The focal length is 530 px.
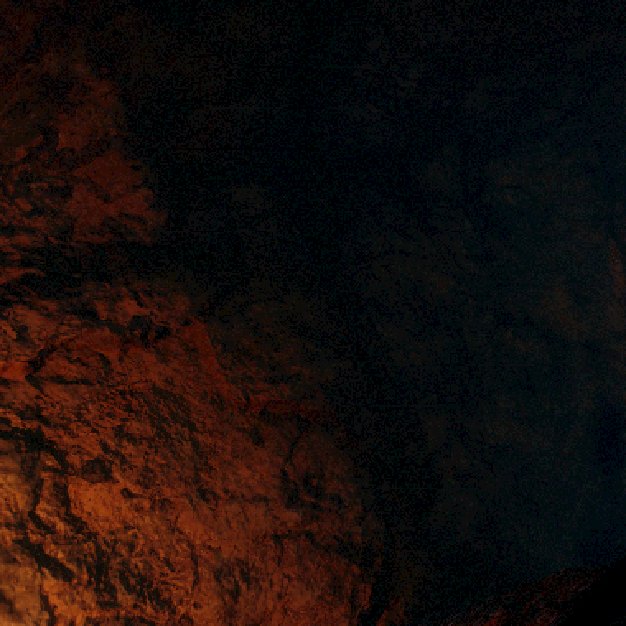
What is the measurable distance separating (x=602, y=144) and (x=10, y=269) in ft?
20.3

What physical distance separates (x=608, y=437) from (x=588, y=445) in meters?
0.35

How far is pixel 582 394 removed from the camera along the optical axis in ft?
17.5

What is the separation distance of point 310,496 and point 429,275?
2.53 m

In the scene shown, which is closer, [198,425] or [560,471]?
[198,425]

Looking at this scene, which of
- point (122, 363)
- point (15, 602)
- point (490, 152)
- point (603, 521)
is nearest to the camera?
point (15, 602)

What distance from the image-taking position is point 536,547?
3870 mm

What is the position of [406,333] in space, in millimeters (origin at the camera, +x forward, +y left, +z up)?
(4830, -895, -194)

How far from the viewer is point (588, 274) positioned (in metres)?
5.83

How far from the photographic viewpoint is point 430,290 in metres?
5.21

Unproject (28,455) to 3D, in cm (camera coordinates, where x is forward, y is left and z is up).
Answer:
(389, 186, -96)

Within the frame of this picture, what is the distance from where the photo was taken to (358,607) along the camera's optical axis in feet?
11.1

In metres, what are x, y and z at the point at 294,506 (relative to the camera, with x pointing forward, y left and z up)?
(3.86, 0.11, -1.40)

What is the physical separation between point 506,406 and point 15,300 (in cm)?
422

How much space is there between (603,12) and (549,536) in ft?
15.1

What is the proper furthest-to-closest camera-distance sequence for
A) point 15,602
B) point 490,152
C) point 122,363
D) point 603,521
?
1. point 490,152
2. point 603,521
3. point 122,363
4. point 15,602

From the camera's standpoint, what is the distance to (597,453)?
204 inches

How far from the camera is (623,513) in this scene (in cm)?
504

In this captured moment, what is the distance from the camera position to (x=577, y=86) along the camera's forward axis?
5.26m

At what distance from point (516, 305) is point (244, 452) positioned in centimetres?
325

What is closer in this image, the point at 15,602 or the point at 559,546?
the point at 15,602

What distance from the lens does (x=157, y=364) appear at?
423 centimetres

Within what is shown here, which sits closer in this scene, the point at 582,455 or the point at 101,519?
the point at 101,519
